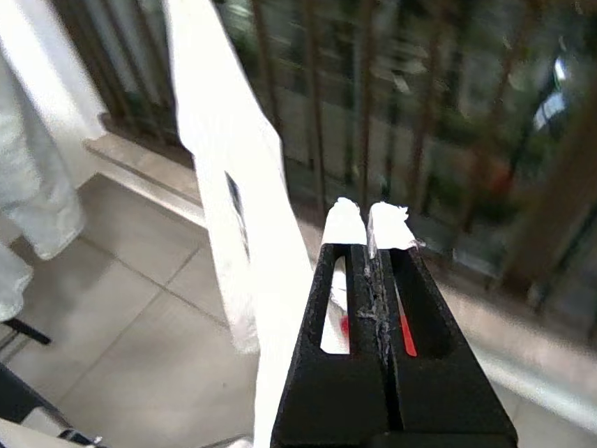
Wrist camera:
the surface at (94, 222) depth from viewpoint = 1.89 meters
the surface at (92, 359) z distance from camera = 1.50 meters
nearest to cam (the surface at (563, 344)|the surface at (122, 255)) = the surface at (563, 344)
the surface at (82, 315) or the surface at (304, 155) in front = the surface at (304, 155)
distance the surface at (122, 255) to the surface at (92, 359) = 0.41 meters
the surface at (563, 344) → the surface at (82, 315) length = 1.49 meters
